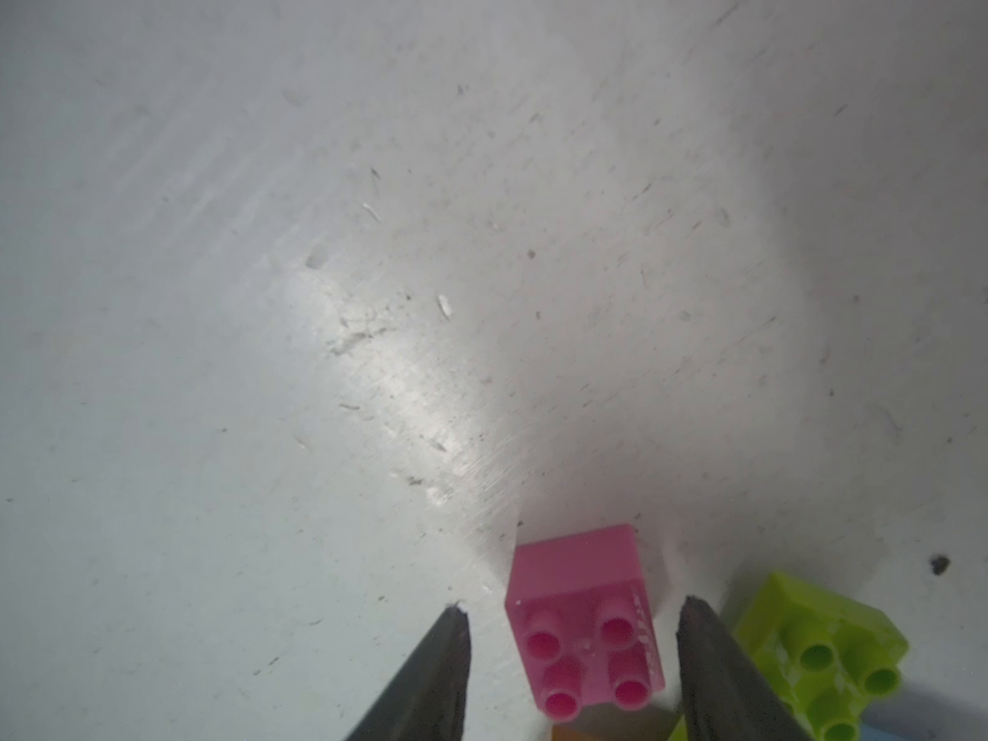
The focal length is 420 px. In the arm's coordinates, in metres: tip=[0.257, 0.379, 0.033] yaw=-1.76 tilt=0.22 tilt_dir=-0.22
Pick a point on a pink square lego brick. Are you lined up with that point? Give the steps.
Pink square lego brick: pixel (585, 629)
Going straight down, the gripper lands at: (550, 619)
Error right in the image ≈ 0.009 m
Error up in the image ≈ -0.002 m
Image right, in the arm's axes = (cos(yaw), sin(yaw)) = (cos(-1.76), sin(-1.76)) = (-0.188, -0.982)
Image up, in the arm's axes = (-sin(yaw), cos(yaw)) = (0.982, -0.188)
Move = error right × image right + error up × image up = 0.009 × (-0.188, -0.982) + (-0.002) × (0.982, -0.188) = (-0.004, -0.008) m
New position = tip + move = (0.257, 0.379) + (-0.004, -0.008) = (0.253, 0.371) m
Distance to move = √((-0.004)² + (-0.008)²) = 0.009 m
Lined up (within 0.02 m)? 0.009 < 0.02, so yes
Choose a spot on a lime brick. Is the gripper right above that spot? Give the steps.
Lime brick: pixel (823, 647)
Going straight down, the gripper lands at: (550, 619)
Error right in the image ≈ 0.062 m
Error up in the image ≈ -0.006 m
Image right, in the arm's axes = (cos(yaw), sin(yaw)) = (cos(-1.76), sin(-1.76)) = (-0.188, -0.982)
Image up, in the arm's axes = (-sin(yaw), cos(yaw)) = (0.982, -0.188)
Move = error right × image right + error up × image up = 0.062 × (-0.188, -0.982) + (-0.006) × (0.982, -0.188) = (-0.018, -0.060) m
New position = tip + move = (0.257, 0.379) + (-0.018, -0.060) = (0.239, 0.319) m
Distance to move = √((-0.018)² + (-0.060)²) = 0.063 m
Lined up (within 0.02 m)? 0.063 ≥ 0.02, so no
